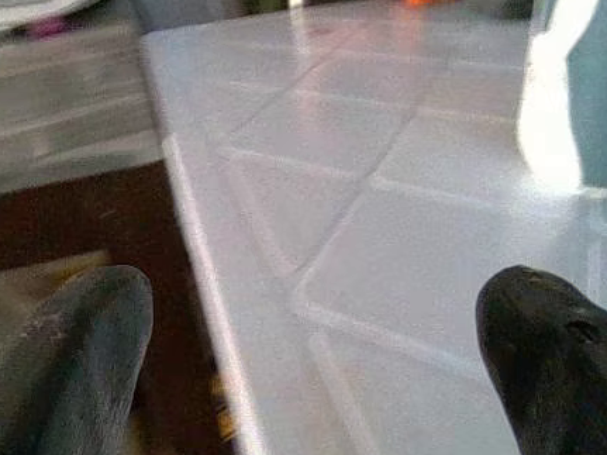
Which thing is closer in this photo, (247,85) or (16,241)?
(16,241)

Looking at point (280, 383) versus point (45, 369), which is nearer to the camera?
point (45, 369)

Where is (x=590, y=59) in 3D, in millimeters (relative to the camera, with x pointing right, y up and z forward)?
(117, 68, 241)

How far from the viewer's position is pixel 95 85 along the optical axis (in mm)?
497

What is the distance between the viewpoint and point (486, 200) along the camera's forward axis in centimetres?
27.9

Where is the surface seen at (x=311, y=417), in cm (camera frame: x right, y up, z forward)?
(0.3, -5.9, 17.3)

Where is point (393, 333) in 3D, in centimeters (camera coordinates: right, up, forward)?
(3.2, -3.8, 20.3)

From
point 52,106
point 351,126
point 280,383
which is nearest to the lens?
point 280,383

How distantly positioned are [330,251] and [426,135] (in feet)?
0.44

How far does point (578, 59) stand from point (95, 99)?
0.36 meters

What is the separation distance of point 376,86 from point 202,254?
0.23m

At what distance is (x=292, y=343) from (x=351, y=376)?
0.089 ft

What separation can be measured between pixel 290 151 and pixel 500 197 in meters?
0.13

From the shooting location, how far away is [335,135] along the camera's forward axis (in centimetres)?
36.4

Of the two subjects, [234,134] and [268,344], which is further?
[234,134]

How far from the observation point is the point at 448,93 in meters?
0.41

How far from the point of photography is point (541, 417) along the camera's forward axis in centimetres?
7.9

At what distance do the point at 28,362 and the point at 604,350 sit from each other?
70mm

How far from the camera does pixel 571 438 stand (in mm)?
72

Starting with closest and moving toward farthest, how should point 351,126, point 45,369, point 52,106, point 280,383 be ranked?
point 45,369 → point 280,383 → point 351,126 → point 52,106

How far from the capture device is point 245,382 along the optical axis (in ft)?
0.62

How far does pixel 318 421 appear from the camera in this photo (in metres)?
0.17

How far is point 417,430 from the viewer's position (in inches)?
6.51
